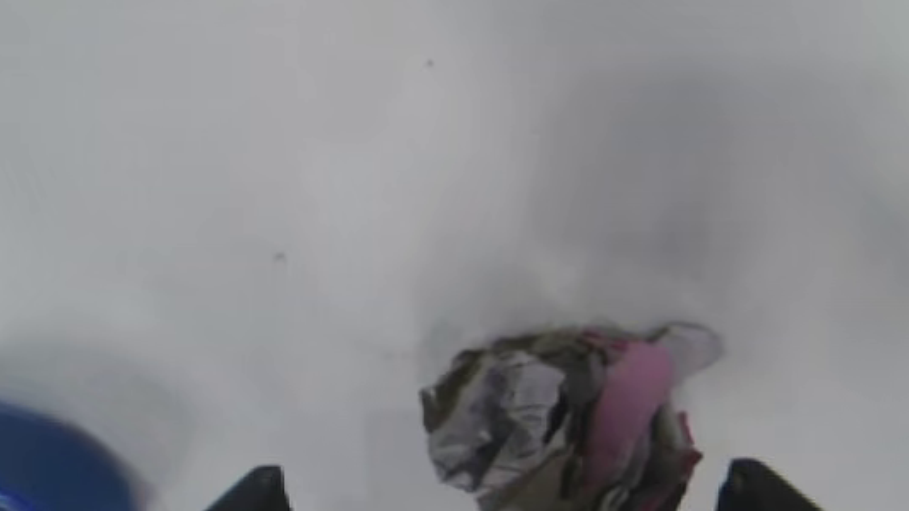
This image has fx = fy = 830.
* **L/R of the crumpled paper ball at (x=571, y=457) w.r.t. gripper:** right
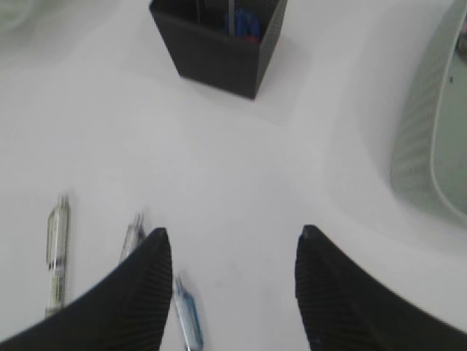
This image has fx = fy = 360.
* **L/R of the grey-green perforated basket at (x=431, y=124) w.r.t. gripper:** right
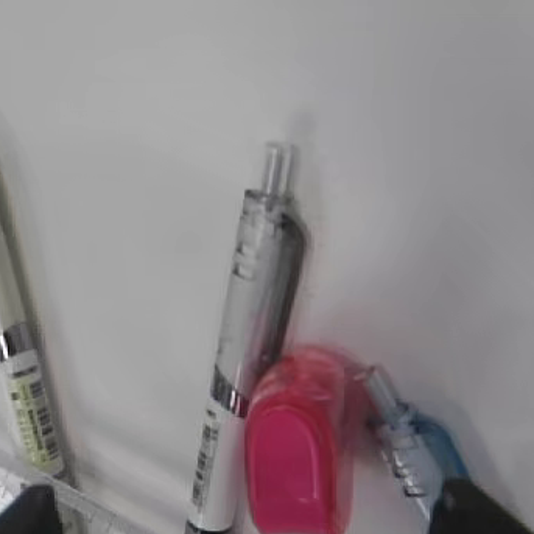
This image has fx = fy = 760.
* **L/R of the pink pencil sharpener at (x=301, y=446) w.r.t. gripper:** right
